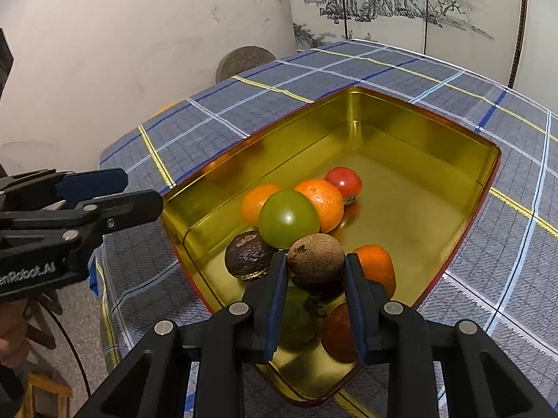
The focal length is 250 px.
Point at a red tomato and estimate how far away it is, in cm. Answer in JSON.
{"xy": [349, 183], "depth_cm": 19.4}
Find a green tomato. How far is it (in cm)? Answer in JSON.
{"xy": [287, 216], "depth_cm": 14.3}
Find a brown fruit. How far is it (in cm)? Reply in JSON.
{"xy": [337, 343], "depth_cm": 11.6}
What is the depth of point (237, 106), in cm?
36.7
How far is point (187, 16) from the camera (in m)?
1.093
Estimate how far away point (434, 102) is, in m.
0.324
